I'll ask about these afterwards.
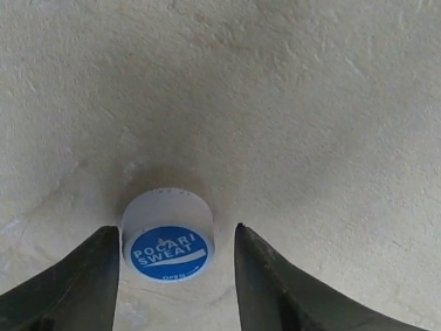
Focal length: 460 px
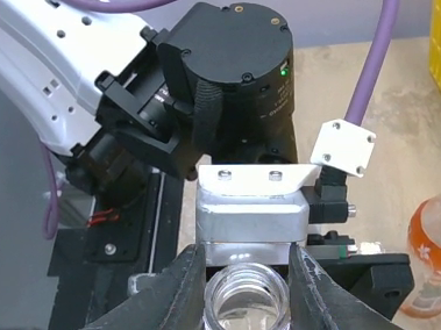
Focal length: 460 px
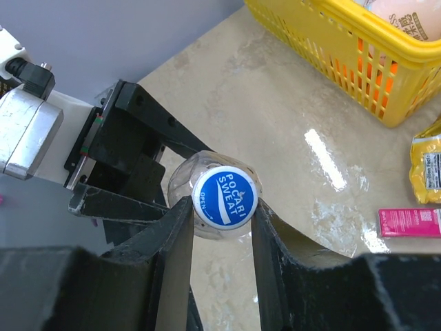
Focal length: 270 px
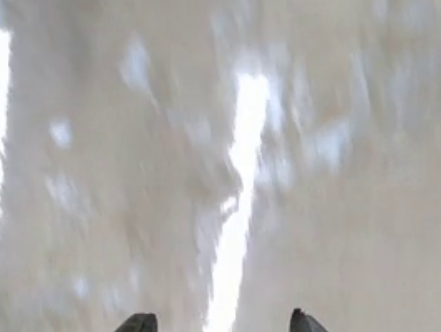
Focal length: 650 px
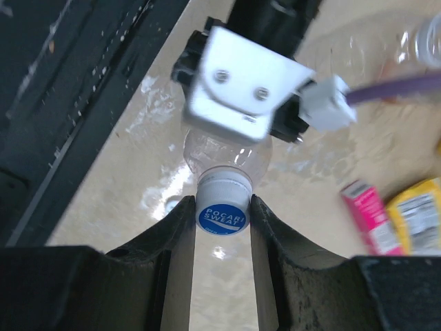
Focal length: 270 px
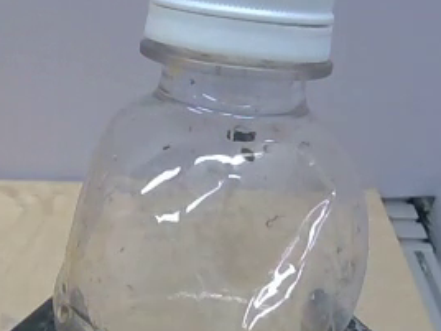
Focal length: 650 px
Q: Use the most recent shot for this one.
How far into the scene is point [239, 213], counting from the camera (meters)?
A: 0.101 metres.
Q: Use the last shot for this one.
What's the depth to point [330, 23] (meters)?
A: 0.108 metres.
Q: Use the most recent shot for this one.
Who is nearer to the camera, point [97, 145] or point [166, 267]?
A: Point [166, 267].
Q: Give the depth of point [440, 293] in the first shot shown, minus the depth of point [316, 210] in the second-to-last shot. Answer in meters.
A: -0.217 metres.
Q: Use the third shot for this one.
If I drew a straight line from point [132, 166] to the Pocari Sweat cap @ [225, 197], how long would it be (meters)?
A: 0.126 metres.
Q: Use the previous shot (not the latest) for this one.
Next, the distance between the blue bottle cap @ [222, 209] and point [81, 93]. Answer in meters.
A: 0.263 metres.
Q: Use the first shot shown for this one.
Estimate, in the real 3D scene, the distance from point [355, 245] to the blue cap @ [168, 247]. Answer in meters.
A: 0.074 metres.
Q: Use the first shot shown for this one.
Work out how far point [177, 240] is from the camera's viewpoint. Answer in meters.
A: 0.138 metres.
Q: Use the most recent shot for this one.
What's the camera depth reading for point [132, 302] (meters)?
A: 0.101 metres.
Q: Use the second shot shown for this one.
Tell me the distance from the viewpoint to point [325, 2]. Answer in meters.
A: 0.699 metres.
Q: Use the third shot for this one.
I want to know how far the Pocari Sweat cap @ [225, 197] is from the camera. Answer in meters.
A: 0.126 metres.
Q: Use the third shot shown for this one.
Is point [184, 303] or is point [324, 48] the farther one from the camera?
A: Point [324, 48].
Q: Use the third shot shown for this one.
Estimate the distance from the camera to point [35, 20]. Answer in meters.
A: 0.538 metres.
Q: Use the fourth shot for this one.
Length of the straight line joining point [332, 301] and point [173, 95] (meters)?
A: 0.133 metres.
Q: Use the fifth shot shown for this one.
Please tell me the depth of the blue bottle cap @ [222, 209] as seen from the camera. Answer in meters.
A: 0.135 metres.
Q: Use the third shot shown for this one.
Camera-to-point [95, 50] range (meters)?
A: 0.630 metres.
